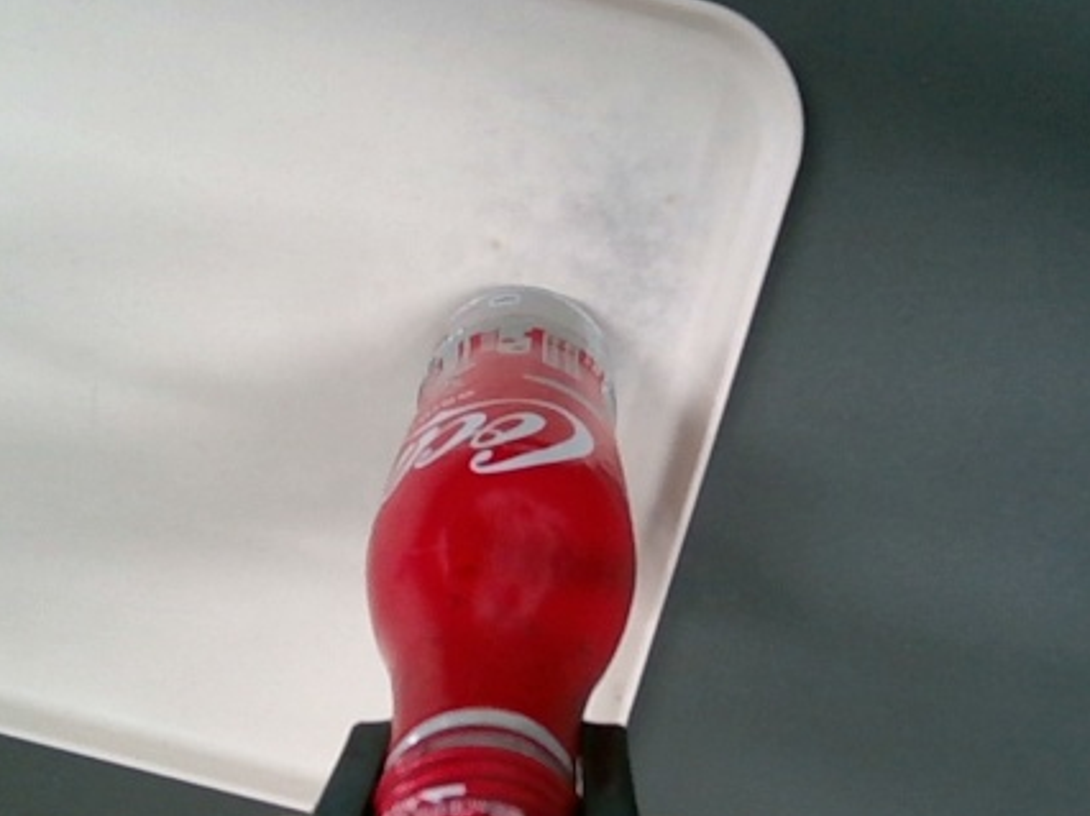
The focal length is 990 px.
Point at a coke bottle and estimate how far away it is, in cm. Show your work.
Position in the image: (495, 569)
Edges: (374, 636), (623, 636)
Apparent size = 623 - 374 = 249 px
Real size ≈ 3.9 cm
Depth = focal length × real size / apparent size = 990 × 3.9 / 249 = 15.5 cm
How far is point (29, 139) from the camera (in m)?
0.283
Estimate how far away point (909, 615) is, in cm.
30.9
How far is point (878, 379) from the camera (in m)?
0.290
